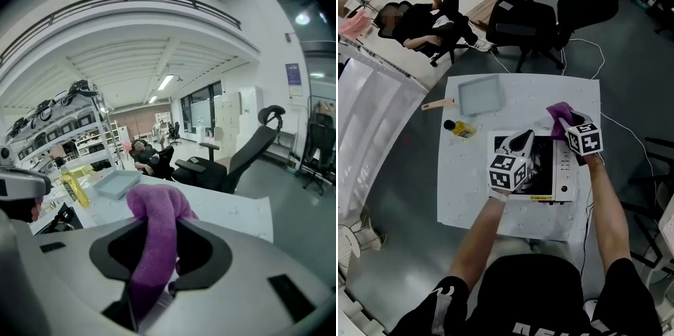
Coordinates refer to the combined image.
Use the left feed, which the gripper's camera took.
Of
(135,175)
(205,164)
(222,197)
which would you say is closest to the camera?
(222,197)

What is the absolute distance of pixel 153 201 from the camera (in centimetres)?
9.3

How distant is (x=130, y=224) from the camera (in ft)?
0.243

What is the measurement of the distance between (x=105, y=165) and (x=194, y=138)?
4.156 metres

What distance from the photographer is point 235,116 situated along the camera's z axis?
2.076m

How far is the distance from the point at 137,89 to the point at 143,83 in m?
0.562

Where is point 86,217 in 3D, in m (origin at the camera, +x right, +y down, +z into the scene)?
(-0.270, 0.168, 0.248)

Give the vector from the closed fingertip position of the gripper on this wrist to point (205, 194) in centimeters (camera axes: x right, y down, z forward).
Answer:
(12.4, 2.3, 17.7)

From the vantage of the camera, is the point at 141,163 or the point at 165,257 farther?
the point at 141,163

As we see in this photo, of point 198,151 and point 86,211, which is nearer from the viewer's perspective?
point 86,211

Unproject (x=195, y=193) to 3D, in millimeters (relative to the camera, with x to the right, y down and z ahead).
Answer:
(84, 77, 294)

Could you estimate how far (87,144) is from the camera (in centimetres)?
502.6

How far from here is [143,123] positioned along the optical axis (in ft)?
16.669

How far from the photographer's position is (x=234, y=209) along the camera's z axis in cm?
21.1

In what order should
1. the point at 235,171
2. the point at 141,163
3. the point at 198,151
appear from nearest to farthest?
the point at 235,171
the point at 141,163
the point at 198,151

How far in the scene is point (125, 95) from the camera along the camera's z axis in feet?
11.656

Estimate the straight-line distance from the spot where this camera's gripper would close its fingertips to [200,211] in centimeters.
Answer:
16.7

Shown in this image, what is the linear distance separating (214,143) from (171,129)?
225.0 centimetres

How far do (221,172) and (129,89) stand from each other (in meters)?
4.261

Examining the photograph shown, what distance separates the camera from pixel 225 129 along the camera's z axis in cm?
251.0

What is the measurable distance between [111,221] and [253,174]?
206.7 cm

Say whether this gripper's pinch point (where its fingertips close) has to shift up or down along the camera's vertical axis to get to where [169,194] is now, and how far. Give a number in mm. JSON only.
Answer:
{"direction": "up", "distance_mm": 27}

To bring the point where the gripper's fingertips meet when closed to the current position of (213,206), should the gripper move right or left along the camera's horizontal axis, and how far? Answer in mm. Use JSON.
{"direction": "right", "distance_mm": 132}

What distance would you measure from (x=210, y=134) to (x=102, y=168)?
13.330 ft

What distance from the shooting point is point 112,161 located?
117.5cm

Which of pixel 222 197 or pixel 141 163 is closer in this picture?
pixel 222 197

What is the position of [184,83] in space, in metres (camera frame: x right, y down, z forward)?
(0.771, -3.674, 3.556)
